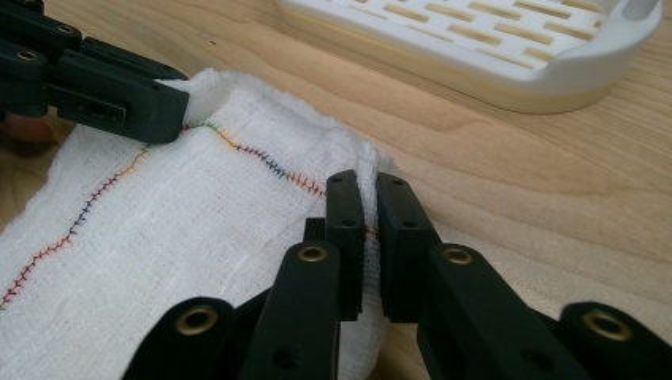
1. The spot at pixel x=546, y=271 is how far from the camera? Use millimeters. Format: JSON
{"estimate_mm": 99}
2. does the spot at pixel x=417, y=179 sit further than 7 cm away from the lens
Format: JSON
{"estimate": true}
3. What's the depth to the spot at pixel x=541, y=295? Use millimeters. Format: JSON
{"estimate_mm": 96}
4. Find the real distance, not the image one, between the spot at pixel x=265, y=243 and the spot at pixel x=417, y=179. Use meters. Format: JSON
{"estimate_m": 0.058}
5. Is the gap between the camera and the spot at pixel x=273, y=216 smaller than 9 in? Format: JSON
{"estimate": true}
